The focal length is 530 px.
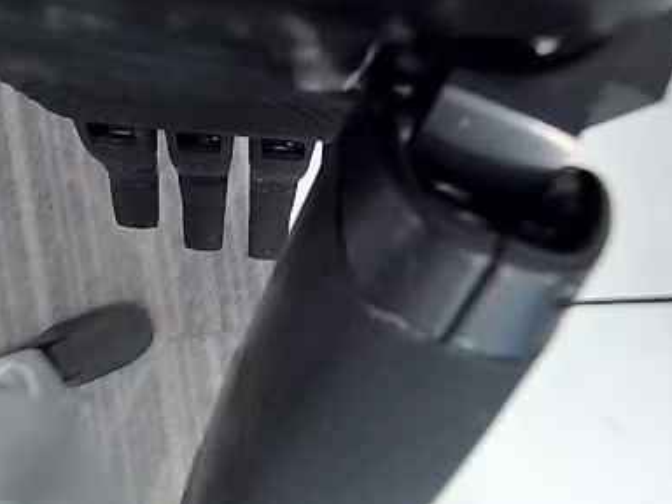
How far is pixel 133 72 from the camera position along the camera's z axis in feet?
0.195

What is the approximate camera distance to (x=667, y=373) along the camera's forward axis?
10.36 inches

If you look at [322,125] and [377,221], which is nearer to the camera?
[377,221]

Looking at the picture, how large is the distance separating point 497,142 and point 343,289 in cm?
2.0

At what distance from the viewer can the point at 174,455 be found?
589 millimetres

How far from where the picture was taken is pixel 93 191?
0.576 metres

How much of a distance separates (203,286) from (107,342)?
12.5 cm

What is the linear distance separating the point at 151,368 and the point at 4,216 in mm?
228

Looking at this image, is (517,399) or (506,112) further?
(517,399)

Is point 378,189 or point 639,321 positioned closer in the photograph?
point 378,189

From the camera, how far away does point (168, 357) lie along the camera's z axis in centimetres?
59.6

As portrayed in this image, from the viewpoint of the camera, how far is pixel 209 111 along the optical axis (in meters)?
0.071

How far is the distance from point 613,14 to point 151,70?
0.153 ft

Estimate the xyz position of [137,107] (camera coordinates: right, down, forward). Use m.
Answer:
(-0.027, -0.020, 0.071)

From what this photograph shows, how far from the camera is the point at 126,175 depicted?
0.131 meters

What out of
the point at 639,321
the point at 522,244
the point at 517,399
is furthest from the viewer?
the point at 517,399

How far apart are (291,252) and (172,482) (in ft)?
2.023

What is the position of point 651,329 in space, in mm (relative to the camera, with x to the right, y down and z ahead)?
(150, 38, 268)

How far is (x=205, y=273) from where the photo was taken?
62.1 cm

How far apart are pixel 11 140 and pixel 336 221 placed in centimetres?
61.6

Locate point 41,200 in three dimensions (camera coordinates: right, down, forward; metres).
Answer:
(-0.322, -0.057, 0.554)

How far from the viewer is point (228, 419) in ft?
0.226

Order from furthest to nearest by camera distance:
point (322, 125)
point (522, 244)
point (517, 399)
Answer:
point (517, 399)
point (322, 125)
point (522, 244)
